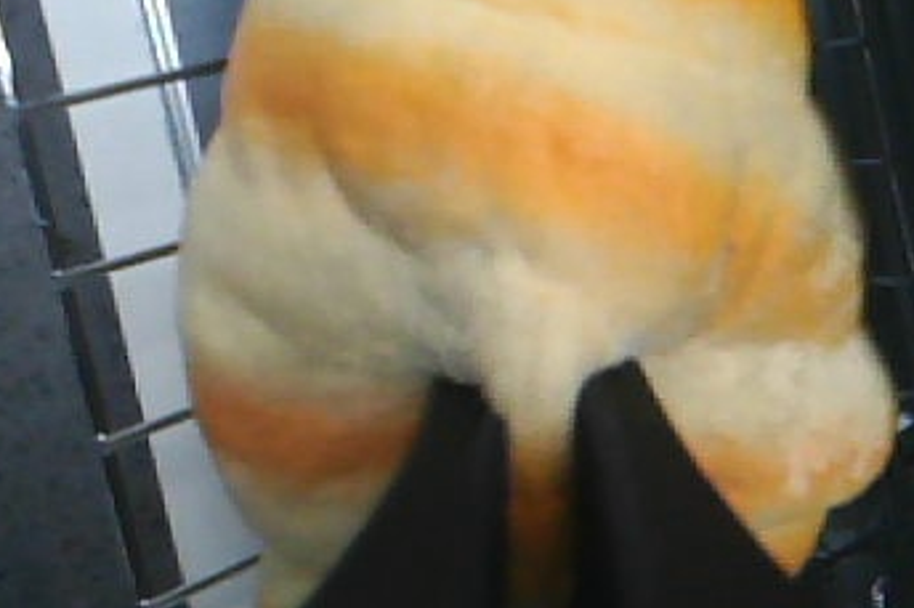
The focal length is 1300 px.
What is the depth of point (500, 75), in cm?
11.2
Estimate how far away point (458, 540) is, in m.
0.084
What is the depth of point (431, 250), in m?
0.111
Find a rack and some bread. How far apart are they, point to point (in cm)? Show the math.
Rack: at (91, 14), depth ~ 21.9 cm
Bread: at (527, 65), depth ~ 11.3 cm
Offset in the image plane ~ 7.6 cm
Depth offset = 21.9 - 11.3 = 10.6 cm
Straight-line distance = sqrt(offset in the image plane**2 + depth offset**2) = sqrt(7.6**2 + 10.6**2) = 13.0 cm
